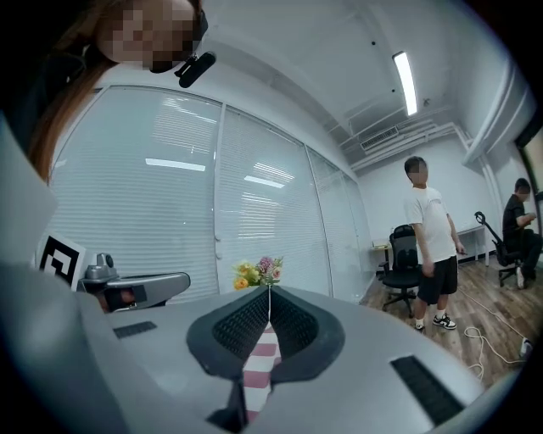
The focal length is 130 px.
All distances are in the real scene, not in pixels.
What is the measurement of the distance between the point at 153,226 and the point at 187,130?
0.64m

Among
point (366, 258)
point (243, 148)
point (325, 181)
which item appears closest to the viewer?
point (243, 148)

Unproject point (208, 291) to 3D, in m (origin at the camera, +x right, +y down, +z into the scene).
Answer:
(-0.315, 0.353, 0.559)

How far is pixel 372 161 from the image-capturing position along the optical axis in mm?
2311

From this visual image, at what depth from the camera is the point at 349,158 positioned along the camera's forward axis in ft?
8.72

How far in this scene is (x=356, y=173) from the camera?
2759 millimetres

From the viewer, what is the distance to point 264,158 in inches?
39.89

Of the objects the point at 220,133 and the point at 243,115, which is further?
the point at 243,115

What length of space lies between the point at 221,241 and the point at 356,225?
2.24 m

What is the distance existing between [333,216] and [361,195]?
6.373ft

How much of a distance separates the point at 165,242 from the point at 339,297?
1703 mm

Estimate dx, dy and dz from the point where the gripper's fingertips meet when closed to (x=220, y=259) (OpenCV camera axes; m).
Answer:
(-0.261, 0.152, 0.527)

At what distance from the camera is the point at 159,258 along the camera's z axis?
464mm

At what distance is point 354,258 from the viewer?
5.559 feet

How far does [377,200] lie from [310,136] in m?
2.16

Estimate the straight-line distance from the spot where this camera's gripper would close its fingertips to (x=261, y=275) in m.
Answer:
0.46

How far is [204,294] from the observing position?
54.5 cm

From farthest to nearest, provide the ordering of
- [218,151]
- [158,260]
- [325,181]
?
[325,181] > [218,151] > [158,260]

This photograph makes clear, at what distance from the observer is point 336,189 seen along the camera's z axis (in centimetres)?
179.2

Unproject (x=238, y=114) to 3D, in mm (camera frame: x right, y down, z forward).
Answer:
(-298, -990, 966)

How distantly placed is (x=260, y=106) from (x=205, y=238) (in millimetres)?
1464

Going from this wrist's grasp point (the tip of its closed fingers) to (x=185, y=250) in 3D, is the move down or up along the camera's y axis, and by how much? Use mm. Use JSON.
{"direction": "down", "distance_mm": 90}

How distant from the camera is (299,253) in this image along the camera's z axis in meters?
1.00

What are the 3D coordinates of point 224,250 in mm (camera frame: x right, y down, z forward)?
(-254, 161, 665)

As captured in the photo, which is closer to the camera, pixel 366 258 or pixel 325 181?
pixel 325 181

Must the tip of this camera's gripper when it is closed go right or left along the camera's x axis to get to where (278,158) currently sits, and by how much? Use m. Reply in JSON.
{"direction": "right", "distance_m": 0.078}

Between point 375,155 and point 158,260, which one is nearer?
point 158,260
